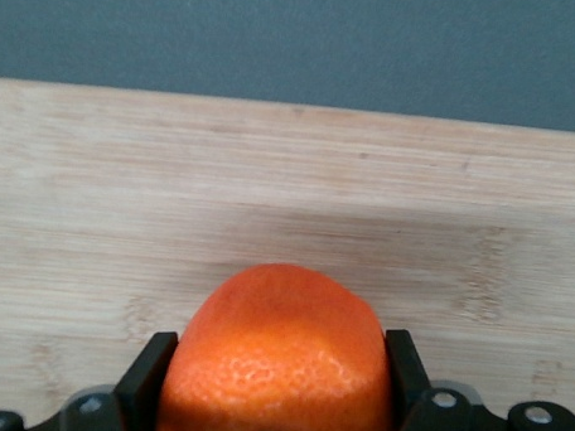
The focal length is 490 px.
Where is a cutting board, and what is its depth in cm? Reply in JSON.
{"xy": [78, 214], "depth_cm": 17.2}
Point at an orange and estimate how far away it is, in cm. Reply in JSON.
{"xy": [278, 387], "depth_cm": 11.4}
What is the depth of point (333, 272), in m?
0.17
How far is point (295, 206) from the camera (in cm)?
17.1
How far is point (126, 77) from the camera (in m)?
0.18
